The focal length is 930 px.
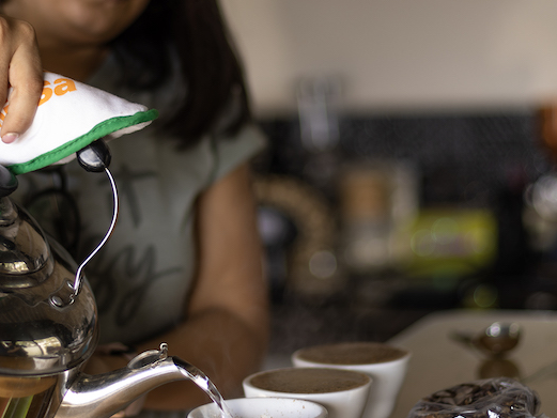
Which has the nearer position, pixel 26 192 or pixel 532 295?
pixel 26 192

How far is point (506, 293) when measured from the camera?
2.24 metres

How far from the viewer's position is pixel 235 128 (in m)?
1.36

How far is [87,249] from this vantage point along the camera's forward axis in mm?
1147

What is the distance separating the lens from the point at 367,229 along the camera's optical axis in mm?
2499

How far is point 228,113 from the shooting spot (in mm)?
1370

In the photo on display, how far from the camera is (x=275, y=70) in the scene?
2.73 meters

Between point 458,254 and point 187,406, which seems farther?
point 458,254

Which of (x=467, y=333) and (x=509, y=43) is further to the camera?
(x=509, y=43)

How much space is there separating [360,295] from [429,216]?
33cm

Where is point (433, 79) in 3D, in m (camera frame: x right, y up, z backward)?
(0.43, 0.36, -2.58)

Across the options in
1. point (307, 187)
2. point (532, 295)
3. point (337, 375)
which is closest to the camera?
point (337, 375)

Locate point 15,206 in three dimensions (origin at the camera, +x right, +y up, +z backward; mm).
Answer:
(-199, 2, -697)

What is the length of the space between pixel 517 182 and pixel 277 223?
2.13ft

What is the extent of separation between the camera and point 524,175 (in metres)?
2.48

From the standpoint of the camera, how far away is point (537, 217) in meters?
2.42

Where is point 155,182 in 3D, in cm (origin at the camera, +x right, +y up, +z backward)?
(-17, 4, -125)

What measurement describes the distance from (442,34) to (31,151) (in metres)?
2.02

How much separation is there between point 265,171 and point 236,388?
173cm

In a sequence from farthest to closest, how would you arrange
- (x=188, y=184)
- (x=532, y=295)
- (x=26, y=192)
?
1. (x=532, y=295)
2. (x=188, y=184)
3. (x=26, y=192)

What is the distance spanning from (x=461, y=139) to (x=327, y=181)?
15.4 inches

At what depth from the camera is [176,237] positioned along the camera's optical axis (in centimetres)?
125

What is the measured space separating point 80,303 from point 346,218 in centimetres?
189
